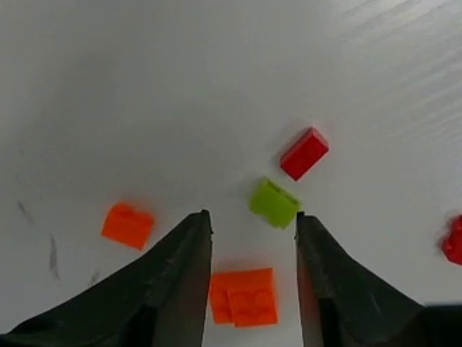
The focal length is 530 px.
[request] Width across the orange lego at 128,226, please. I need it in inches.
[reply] Just about 0.6in.
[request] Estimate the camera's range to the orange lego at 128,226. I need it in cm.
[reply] Approximately 18.5cm.
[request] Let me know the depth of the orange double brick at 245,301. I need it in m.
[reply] Depth: 0.187m.
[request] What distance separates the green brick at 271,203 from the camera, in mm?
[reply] 181mm.
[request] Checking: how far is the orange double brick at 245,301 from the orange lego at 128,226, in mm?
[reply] roughly 49mm
